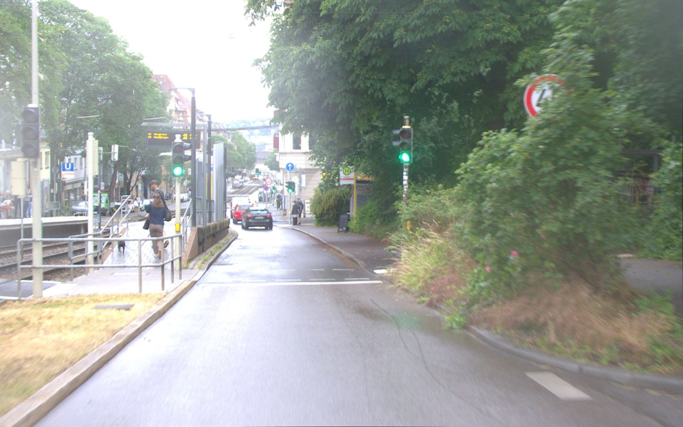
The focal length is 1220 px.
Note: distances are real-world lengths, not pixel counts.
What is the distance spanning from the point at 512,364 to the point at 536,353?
131cm

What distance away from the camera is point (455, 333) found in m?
14.2

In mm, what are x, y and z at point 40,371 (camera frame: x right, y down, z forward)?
(-2693, 1453, 10989)

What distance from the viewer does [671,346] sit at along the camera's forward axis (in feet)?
34.0

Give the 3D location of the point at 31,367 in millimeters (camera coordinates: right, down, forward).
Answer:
(-2860, 1461, 11328)

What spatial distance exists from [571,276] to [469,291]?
3556 millimetres

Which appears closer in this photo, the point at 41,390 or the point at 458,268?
the point at 41,390

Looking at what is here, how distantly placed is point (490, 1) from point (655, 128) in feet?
56.8

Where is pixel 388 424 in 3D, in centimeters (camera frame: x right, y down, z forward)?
(34, 148, 843)

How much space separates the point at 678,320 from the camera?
34.9 feet

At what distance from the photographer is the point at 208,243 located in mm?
35284

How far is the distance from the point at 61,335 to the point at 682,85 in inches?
289

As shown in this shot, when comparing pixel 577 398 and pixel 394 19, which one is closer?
pixel 577 398

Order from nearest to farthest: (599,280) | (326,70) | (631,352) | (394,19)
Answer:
1. (631,352)
2. (599,280)
3. (394,19)
4. (326,70)

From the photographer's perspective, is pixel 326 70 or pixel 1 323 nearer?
pixel 1 323

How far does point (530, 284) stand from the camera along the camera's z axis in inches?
516

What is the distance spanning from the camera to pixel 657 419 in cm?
865

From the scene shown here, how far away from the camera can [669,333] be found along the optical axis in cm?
1057

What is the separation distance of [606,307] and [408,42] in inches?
692

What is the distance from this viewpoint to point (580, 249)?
11759 millimetres

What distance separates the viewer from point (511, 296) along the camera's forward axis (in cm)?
1255

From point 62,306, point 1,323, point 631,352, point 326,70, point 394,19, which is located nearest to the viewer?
point 631,352

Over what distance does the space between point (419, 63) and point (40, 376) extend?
78.9 ft
